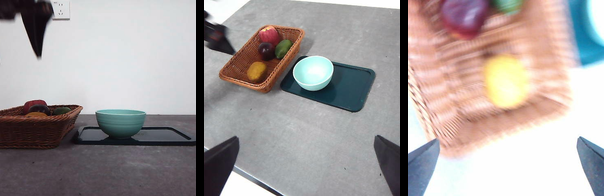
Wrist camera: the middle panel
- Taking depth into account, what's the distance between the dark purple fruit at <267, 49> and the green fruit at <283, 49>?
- 5.8 cm
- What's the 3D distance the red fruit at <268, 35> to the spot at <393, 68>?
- 43.4 cm
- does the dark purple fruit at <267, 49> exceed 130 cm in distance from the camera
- no
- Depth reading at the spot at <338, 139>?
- 45.6 cm
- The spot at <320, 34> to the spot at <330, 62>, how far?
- 24.5 cm
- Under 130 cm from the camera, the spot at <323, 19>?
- yes
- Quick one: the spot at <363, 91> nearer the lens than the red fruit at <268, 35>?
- yes
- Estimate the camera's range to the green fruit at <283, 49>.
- 62.6 cm
